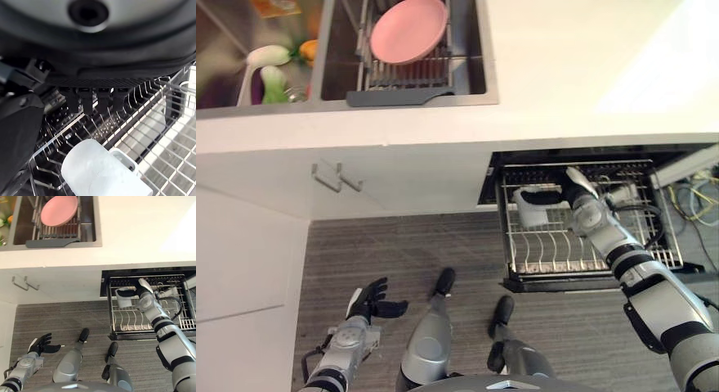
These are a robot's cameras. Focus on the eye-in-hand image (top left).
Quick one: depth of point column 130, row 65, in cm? 6.2 centimetres
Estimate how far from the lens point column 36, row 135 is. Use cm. 7.5 centimetres
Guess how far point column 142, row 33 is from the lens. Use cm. 4.9 centimetres
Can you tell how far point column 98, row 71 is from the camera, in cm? 6.8 centimetres
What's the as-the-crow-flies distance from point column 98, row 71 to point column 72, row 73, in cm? 1.5 centimetres
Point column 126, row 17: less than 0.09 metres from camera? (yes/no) yes
